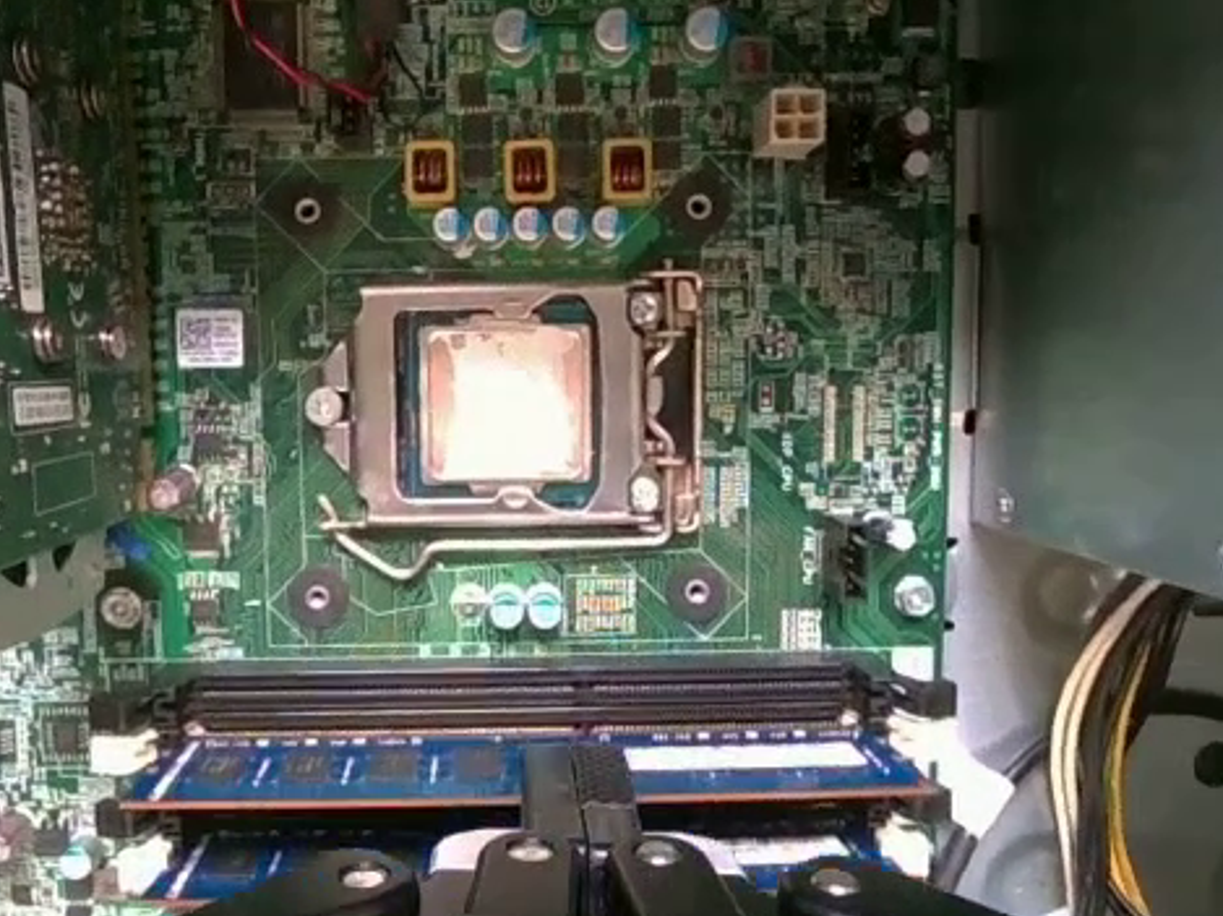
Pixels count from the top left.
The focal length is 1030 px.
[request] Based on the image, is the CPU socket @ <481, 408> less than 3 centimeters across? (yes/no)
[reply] No.
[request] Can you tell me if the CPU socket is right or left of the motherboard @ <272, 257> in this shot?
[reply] Right.
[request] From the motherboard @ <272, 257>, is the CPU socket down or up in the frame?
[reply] Down.
